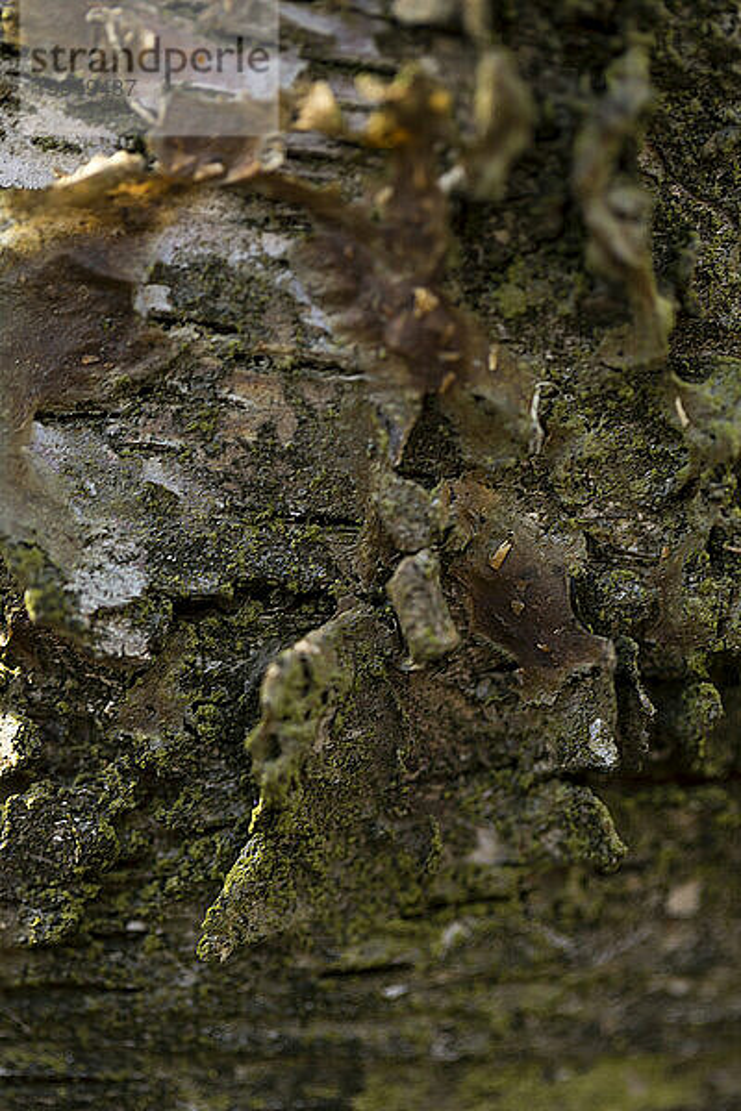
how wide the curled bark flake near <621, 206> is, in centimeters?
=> It's about 0.6 cm across.
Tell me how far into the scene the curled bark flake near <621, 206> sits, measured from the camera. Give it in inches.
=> It's roughly 5.9 in from the lens.
